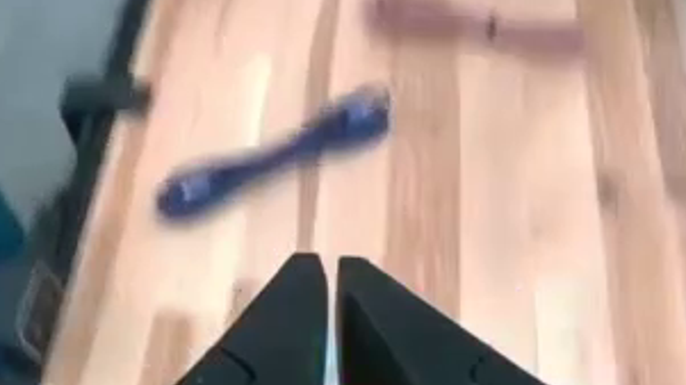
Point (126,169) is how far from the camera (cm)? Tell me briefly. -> Depth: 51.5 centimetres.
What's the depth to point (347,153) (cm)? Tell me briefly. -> Maybe 51.6 centimetres.
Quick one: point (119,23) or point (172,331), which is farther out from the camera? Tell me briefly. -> Point (119,23).
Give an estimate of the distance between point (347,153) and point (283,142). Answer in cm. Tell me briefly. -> I'd say 4.6 centimetres.
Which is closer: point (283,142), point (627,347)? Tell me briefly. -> Point (627,347) is nearer the lens.
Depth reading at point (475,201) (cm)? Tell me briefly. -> 49.6 centimetres or so.
